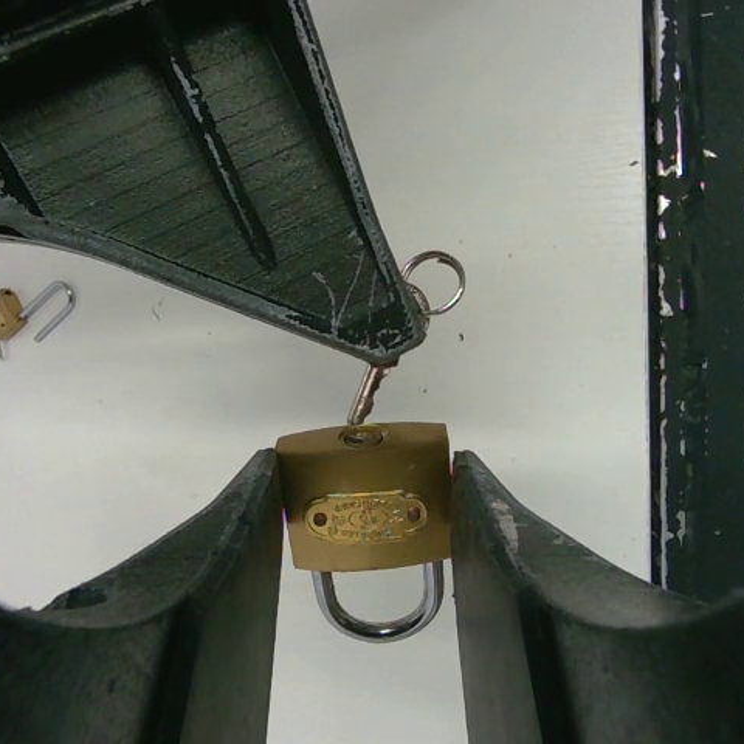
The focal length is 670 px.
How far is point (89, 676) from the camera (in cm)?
4.7
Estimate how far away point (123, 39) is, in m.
0.111
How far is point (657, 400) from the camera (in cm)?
32.2
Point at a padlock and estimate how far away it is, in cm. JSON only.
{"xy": [365, 473], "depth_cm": 13.8}
